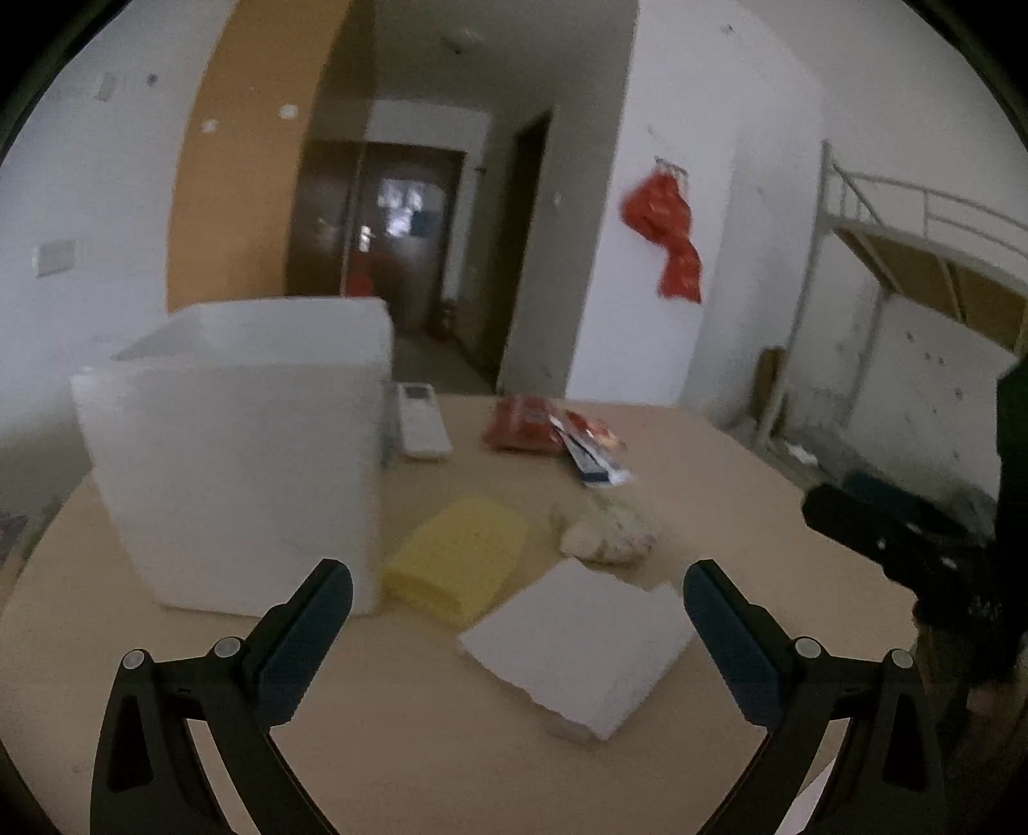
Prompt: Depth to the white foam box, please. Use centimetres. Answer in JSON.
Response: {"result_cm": 14.2}

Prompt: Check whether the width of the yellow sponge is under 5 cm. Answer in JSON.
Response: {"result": false}

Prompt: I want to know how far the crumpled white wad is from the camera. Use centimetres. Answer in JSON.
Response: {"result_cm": 29.2}

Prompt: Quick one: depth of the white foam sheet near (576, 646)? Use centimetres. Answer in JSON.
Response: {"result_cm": 21.2}

